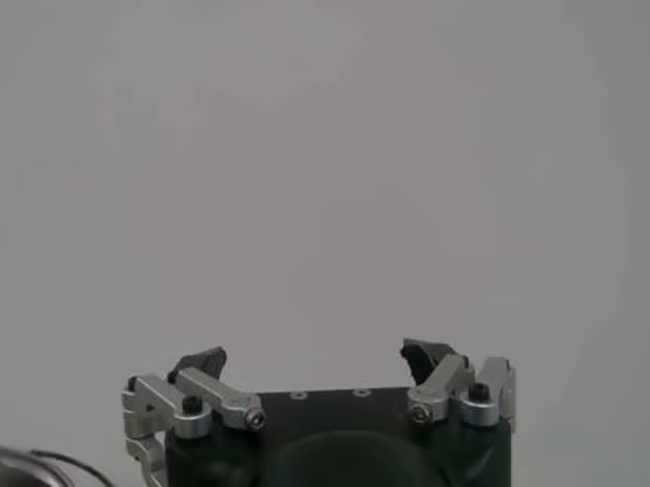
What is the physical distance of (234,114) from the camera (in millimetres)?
484

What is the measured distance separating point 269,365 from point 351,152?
246mm

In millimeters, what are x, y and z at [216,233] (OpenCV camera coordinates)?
(-124, -11, 487)

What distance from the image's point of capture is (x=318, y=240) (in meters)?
0.466

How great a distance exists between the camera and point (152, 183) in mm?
516

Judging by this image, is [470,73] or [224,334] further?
[224,334]

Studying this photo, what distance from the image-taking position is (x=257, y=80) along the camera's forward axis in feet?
1.561

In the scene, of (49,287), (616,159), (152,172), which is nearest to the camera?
(616,159)

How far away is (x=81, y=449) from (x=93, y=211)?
33.4 centimetres

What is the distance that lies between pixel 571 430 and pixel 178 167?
0.499 m

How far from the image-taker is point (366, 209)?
458mm

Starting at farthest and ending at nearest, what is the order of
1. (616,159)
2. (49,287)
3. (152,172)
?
(49,287) > (152,172) > (616,159)

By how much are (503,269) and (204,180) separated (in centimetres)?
33.2

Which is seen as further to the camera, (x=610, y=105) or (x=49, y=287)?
(x=49, y=287)

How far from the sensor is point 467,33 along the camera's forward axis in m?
0.446

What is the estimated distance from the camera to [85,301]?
559 mm

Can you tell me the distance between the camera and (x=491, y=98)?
44.2 centimetres

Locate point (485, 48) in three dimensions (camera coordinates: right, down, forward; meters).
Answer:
(0.157, -0.192, 0.444)

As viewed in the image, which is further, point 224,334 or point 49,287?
point 49,287

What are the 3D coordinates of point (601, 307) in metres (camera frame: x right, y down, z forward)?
(0.261, 0.061, 0.430)

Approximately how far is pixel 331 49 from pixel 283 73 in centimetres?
5.5

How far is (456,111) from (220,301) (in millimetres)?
319

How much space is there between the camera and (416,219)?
0.451 m
